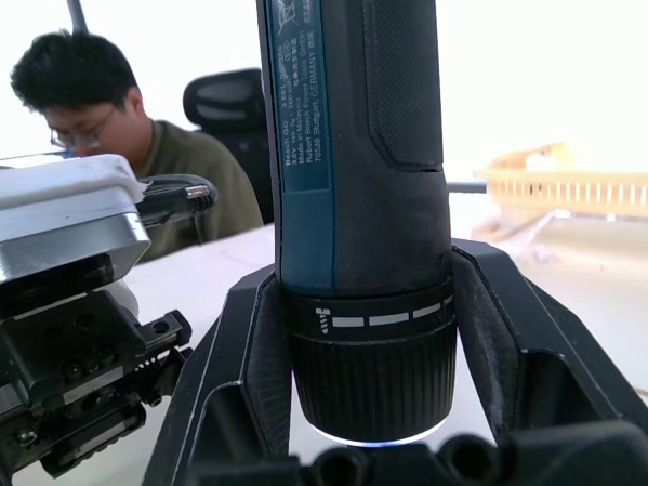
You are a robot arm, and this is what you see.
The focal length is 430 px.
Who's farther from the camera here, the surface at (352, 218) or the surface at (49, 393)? The surface at (49, 393)
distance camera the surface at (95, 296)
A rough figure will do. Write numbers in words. One hundred thirty-three millimetres
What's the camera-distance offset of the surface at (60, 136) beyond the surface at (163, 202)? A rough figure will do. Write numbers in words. Seven hundred eighty-six millimetres
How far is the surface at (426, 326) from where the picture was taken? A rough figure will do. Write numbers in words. Eighty-one millimetres
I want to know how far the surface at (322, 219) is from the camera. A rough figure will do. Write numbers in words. Seventy-nine millimetres
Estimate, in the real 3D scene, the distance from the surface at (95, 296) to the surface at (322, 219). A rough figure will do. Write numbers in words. Ninety-three millimetres
